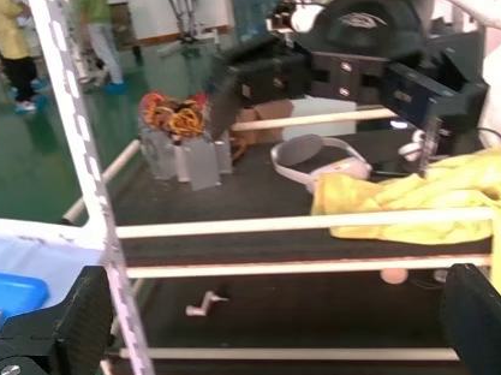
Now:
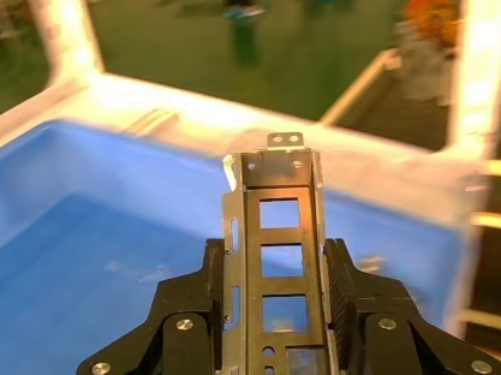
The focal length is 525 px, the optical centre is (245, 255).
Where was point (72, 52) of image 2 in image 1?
out of view
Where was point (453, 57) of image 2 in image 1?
[180, 143]
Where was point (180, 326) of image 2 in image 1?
on the gripper
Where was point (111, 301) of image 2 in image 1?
out of view
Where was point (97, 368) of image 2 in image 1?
on the gripper
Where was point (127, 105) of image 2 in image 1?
out of view
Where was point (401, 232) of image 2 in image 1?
[9, 290]
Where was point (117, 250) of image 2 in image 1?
out of view
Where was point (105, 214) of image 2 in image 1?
out of view
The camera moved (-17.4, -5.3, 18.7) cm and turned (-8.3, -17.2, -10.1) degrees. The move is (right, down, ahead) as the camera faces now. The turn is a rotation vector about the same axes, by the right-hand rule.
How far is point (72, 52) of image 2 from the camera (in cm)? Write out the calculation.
In image 1: out of view, so can't triangulate
Depth ≈ 68.7 cm
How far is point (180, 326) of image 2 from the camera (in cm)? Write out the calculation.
In image 1: it moves with the camera, so can't triangulate
Depth ≈ 11.8 cm
